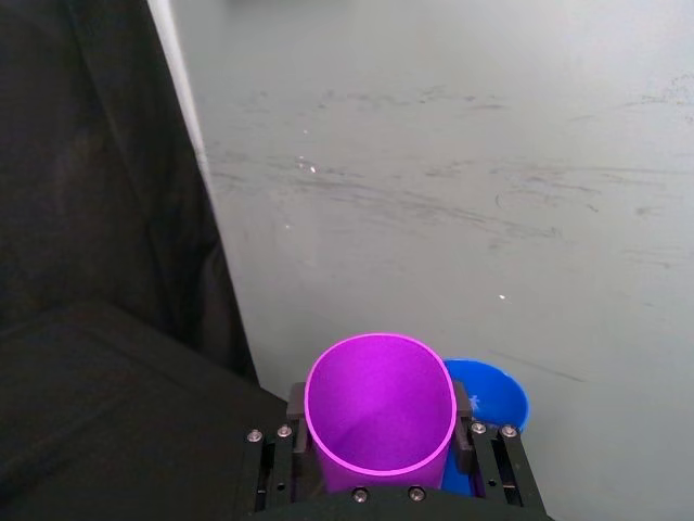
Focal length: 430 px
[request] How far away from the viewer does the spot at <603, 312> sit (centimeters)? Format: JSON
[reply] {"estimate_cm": 47.3}
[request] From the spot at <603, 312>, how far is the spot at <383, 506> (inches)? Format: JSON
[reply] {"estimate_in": 18.3}
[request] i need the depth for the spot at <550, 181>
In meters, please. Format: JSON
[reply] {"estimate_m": 0.458}
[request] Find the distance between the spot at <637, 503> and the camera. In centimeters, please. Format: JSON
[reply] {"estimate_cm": 53.7}
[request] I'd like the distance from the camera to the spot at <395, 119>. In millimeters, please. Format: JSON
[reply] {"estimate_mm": 553}
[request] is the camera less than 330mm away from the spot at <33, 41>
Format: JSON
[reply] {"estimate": false}
